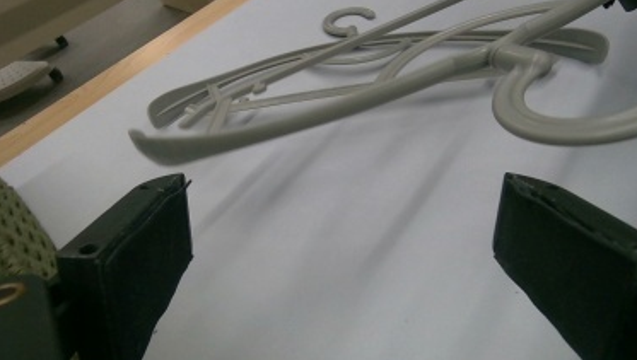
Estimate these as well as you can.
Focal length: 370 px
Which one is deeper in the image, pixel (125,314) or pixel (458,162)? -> pixel (458,162)
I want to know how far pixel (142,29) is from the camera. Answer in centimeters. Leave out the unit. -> 179.5
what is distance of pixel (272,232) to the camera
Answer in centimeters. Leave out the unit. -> 27.3
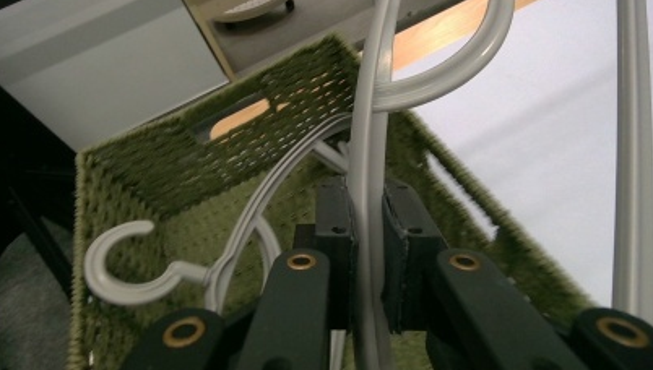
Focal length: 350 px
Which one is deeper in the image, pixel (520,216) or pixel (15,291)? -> pixel (15,291)
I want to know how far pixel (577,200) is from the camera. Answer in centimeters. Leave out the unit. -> 30.5
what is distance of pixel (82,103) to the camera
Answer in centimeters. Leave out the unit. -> 124.1
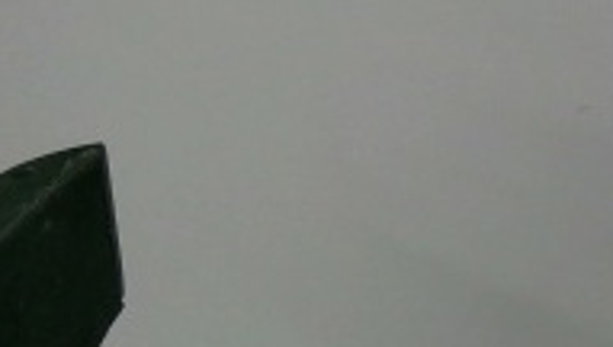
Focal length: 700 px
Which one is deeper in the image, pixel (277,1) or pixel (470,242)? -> pixel (277,1)
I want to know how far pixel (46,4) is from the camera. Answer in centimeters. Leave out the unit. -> 35.7
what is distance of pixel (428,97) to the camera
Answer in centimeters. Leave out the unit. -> 26.3
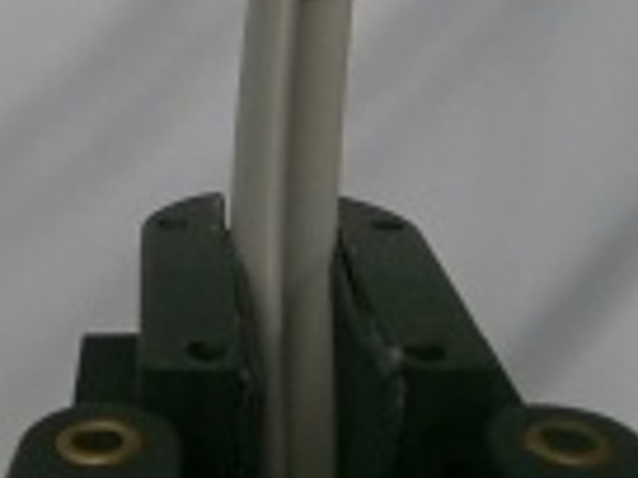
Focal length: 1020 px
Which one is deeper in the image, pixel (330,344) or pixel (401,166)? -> pixel (401,166)
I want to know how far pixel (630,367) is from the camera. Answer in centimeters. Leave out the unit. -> 18.9
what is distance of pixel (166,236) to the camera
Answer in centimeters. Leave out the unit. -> 10.9
